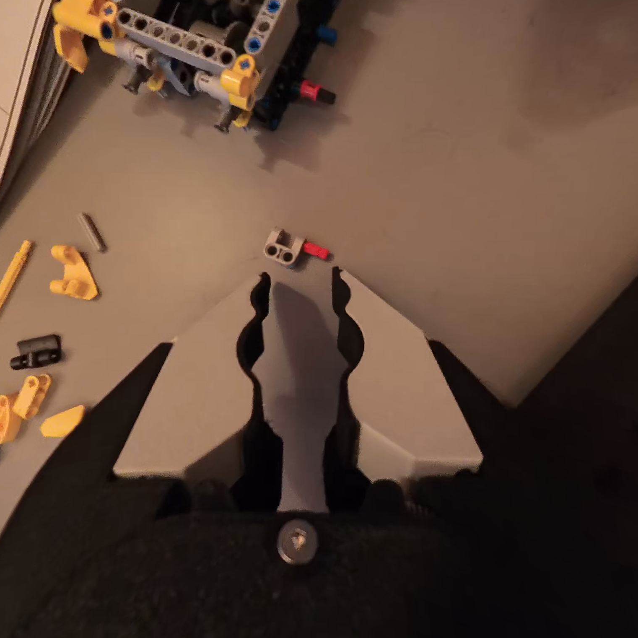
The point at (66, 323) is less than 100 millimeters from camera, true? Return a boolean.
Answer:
False
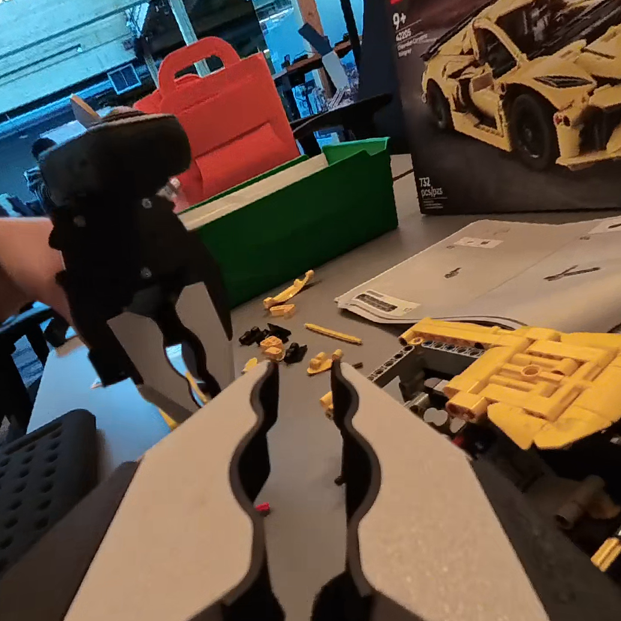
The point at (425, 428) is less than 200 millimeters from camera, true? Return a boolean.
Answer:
True
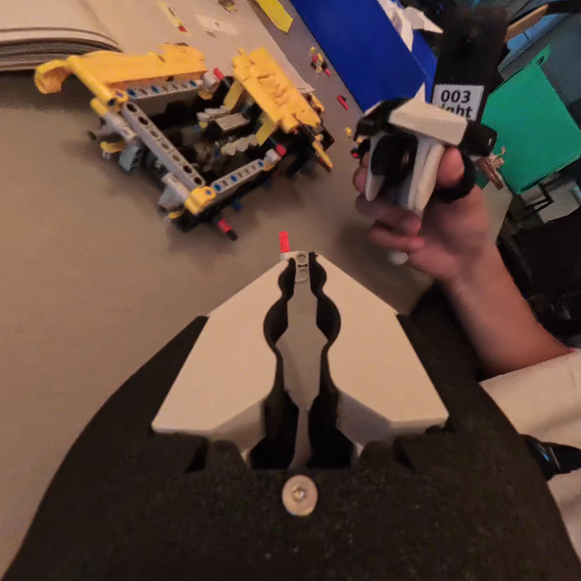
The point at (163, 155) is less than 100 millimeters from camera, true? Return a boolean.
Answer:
False
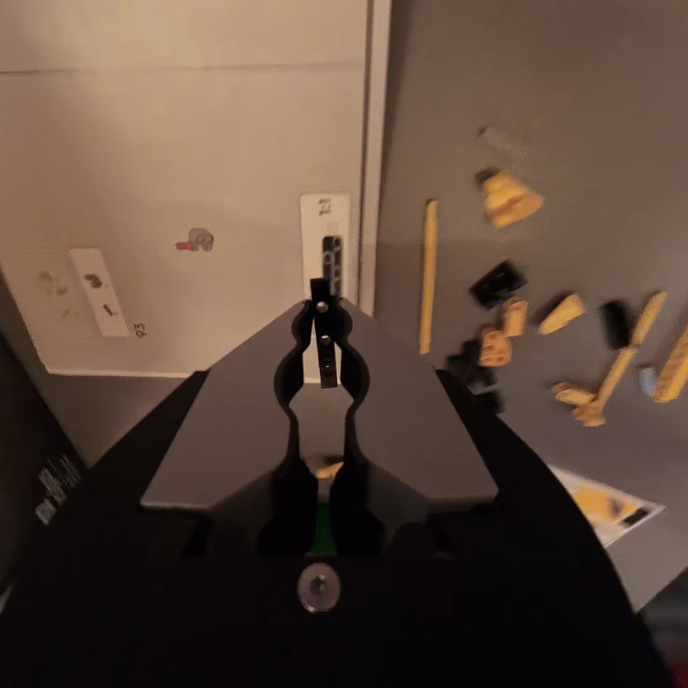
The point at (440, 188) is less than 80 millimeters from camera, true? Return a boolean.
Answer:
False
